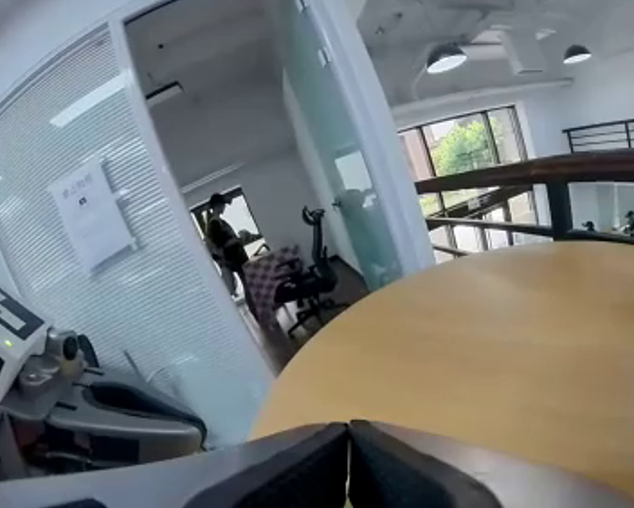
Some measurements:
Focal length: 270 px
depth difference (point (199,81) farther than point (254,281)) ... 0.58 metres
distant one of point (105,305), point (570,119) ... point (570,119)
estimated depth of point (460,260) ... 0.79 metres
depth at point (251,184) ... 4.05 metres
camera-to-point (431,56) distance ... 2.89 metres
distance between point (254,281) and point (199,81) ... 2.91 metres
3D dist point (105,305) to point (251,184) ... 3.13 metres
